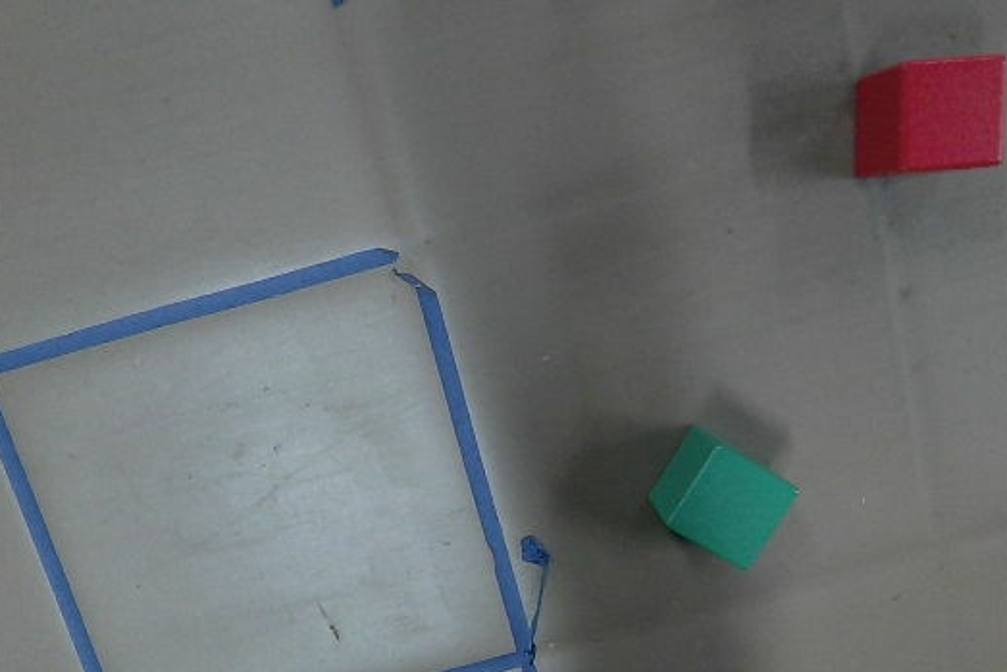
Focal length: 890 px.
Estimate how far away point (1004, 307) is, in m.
0.473
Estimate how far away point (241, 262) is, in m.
0.459
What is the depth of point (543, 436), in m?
0.482
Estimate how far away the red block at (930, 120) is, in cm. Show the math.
True size ≈ 4.9 cm
Opposite edges: (926, 59), (934, 169)
Size in pixels = √((934 − 926)² + (169 − 59)²) = 110 px
Distance = focal length × true size / size in pixels = 890 × 4.9 / 110 = 39.6 cm
